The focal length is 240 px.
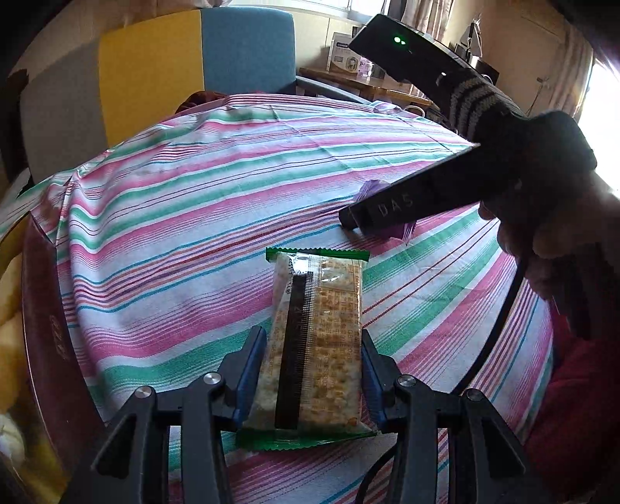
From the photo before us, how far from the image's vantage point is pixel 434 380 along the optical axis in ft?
0.39

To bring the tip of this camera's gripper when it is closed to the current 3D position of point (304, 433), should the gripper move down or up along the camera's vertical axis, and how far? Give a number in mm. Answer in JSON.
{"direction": "down", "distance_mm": 32}

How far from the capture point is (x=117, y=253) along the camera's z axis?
14.3cm

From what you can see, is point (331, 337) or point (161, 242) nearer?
point (331, 337)

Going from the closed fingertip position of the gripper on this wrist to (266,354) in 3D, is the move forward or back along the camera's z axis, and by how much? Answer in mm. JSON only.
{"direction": "back", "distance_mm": 31}

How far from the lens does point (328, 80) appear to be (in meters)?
0.82

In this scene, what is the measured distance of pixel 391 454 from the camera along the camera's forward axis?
0.296 feet

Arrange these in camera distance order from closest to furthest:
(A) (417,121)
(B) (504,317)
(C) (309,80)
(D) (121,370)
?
(D) (121,370), (B) (504,317), (A) (417,121), (C) (309,80)

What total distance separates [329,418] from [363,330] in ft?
0.15

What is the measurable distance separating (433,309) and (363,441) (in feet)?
0.33

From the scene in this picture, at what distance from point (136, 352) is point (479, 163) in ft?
0.60

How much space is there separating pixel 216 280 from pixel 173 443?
0.10m

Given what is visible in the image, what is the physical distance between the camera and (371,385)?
0.268 feet

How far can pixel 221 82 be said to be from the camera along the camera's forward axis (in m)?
0.60

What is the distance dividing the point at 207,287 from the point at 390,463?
147 millimetres

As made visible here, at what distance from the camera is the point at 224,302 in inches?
5.31

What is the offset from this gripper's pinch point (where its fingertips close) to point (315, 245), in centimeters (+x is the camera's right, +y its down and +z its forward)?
(0.6, -5.4, 4.4)

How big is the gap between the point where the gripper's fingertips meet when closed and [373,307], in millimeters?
46

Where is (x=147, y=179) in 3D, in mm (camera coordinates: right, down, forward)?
(-175, -100, 201)

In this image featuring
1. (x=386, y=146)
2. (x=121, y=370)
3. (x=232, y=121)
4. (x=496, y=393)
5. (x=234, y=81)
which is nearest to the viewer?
(x=121, y=370)

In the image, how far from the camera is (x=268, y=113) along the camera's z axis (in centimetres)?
32.8

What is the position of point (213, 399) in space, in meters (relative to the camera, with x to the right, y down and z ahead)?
(-0.032, 0.043, 0.068)

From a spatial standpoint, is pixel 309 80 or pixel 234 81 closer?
pixel 234 81

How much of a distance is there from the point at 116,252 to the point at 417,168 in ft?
1.23

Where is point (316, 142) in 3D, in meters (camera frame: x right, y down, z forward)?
(0.011, -0.178, 0.295)

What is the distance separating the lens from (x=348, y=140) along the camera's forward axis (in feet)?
1.04

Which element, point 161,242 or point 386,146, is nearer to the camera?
point 161,242
